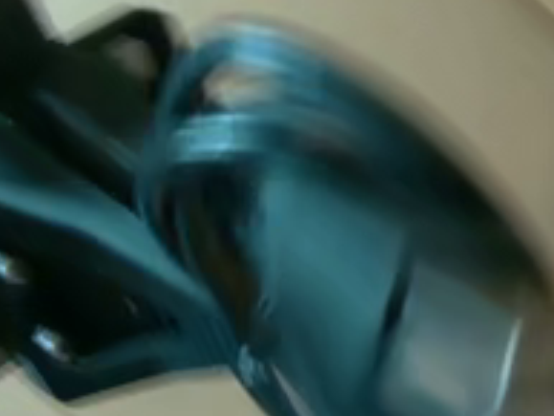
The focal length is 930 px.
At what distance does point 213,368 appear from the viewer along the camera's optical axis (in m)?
0.17

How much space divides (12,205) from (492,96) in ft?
2.79

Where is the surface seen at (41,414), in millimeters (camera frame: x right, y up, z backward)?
(-234, -207, -936)

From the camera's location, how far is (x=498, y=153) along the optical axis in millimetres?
978

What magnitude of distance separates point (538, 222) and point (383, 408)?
34.76 inches

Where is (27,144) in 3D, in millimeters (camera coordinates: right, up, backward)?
(-50, 13, -190)

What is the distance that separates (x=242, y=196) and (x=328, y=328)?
25 millimetres

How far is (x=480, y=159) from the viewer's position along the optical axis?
3.212 feet

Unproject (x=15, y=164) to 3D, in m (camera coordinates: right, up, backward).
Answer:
(-0.051, 0.008, -0.186)

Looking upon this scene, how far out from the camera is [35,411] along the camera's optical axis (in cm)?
93.6

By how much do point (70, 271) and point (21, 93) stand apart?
4.1cm

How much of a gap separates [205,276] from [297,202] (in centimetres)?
2.8

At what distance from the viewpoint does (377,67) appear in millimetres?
972

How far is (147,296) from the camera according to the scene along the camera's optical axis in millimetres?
170

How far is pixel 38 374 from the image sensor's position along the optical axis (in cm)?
21.4

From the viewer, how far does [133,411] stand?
0.94 m

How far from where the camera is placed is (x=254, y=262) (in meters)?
0.15
